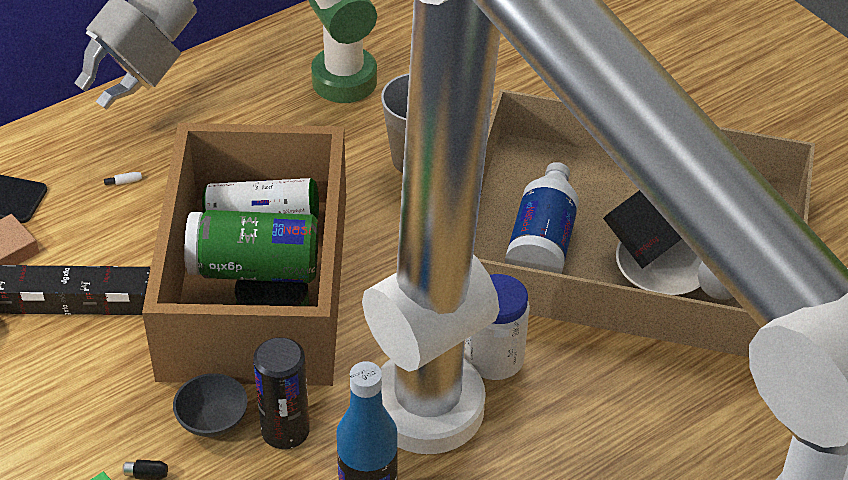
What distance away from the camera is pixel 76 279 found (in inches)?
68.33

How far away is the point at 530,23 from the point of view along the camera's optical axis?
1106 mm

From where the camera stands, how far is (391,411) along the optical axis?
161.7 centimetres

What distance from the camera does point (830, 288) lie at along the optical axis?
1025 mm

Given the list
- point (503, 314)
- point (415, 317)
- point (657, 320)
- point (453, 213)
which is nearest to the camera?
point (453, 213)

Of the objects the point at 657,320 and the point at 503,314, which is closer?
the point at 503,314

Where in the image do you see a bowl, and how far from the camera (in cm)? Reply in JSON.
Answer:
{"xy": [210, 404], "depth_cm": 165.8}

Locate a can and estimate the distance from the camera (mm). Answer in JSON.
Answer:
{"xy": [264, 196], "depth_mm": 1774}

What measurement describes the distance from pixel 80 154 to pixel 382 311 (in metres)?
0.61

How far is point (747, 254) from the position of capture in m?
1.04

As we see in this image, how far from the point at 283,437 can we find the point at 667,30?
0.88 metres

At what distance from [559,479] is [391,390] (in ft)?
0.67

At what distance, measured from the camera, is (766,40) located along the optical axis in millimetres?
2115

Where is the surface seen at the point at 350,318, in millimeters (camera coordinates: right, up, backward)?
(-86, -92, -1752)

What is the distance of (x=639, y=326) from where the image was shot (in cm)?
172.9

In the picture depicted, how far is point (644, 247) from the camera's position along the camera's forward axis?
177.4 cm

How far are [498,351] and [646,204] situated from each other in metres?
0.28

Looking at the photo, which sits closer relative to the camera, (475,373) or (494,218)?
(475,373)

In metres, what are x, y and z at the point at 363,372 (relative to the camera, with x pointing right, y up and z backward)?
(-0.057, -0.124, -1.405)
